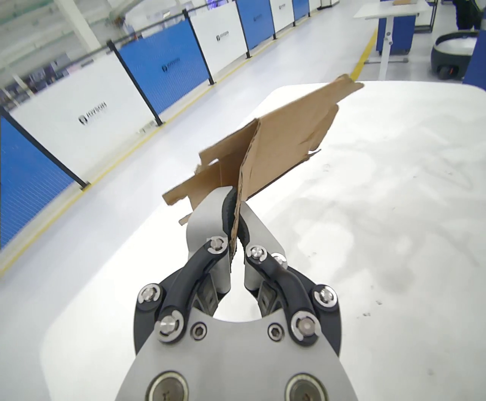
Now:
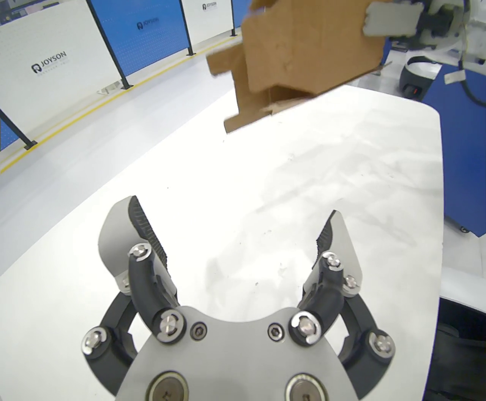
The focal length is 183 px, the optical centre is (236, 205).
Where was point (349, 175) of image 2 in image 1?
[399, 180]
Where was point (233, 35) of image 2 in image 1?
[248, 57]
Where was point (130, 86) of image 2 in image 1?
[162, 122]
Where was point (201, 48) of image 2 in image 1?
[220, 76]
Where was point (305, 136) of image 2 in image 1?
[339, 143]
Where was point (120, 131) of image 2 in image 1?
[158, 163]
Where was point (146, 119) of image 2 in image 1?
[179, 149]
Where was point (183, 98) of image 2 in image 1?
[209, 125]
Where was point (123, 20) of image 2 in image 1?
[150, 66]
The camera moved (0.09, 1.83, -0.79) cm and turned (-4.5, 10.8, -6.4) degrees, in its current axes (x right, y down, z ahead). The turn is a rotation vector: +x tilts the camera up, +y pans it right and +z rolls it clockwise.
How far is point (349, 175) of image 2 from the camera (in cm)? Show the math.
Match in image 1: (399, 180)
Lens distortion: too large to triangulate
Depth ≈ 34.6 cm
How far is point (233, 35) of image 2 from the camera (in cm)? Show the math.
Match in image 1: (248, 57)
Lens distortion: too large to triangulate
Depth ≈ 357.2 cm
